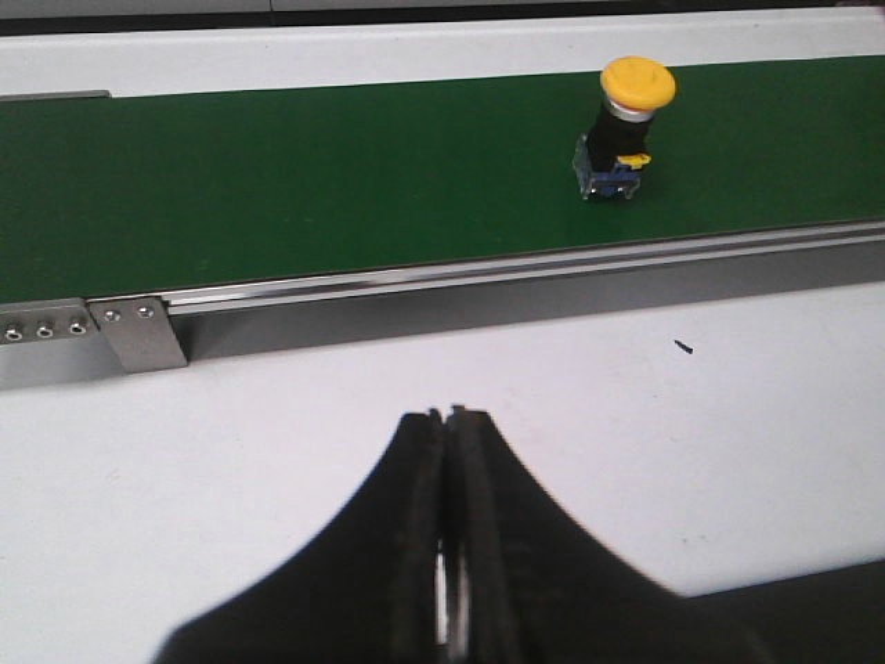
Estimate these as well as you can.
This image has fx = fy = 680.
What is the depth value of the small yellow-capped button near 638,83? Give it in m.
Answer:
0.348 metres.
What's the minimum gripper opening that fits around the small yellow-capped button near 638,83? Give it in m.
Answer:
0.037 metres.
